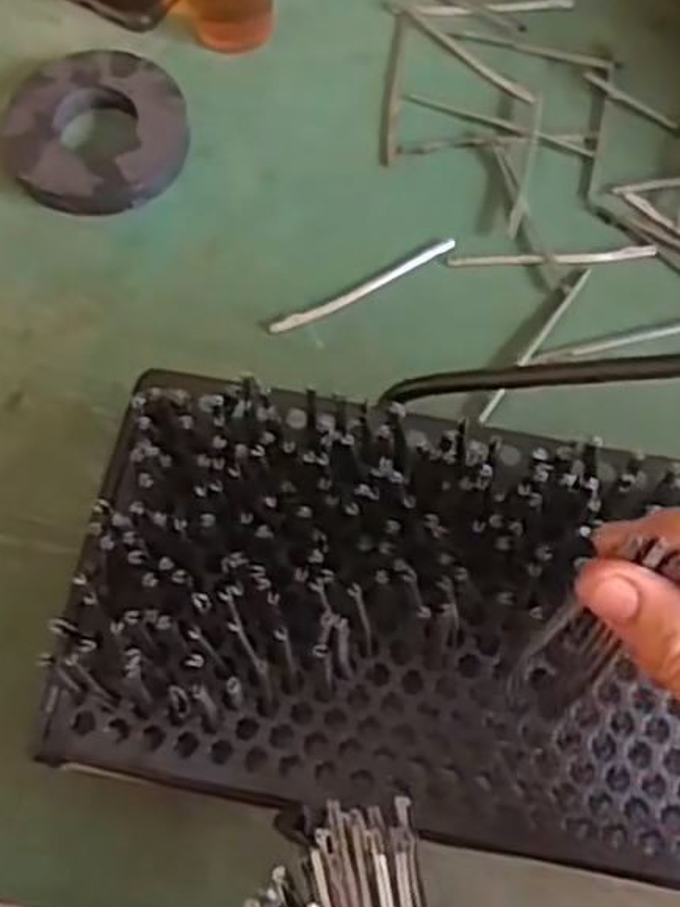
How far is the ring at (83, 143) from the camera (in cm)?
53.0
